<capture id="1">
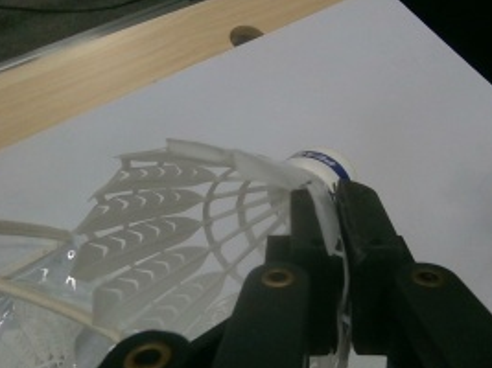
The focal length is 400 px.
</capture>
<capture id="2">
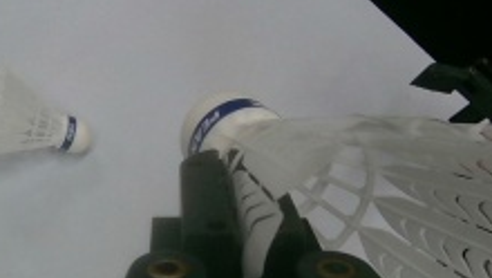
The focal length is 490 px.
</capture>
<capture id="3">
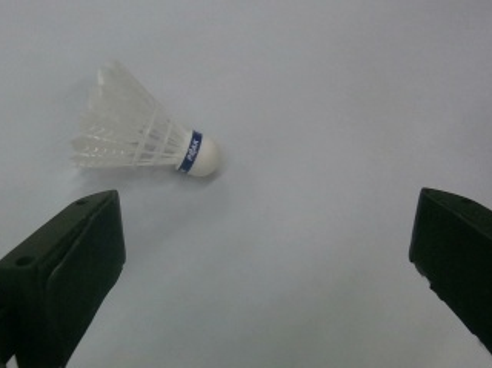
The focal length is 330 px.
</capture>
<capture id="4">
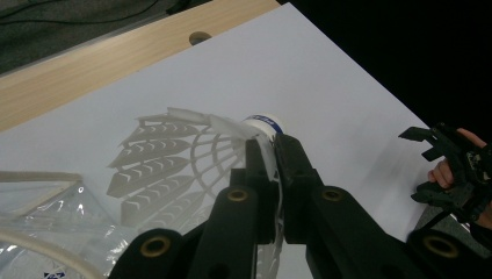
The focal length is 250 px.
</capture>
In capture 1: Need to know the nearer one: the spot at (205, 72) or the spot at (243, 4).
The spot at (205, 72).
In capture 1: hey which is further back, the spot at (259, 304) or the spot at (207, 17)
The spot at (207, 17).
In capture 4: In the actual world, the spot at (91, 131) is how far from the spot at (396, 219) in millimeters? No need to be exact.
496 mm.
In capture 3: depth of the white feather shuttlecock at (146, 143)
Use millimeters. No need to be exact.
174 mm.
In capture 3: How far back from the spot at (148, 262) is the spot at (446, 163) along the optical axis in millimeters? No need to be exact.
79 mm.
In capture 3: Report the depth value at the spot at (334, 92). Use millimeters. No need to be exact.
264 mm.
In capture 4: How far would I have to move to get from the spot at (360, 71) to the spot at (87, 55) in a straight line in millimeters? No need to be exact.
536 mm.
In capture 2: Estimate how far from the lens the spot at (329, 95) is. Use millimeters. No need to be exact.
498 mm.
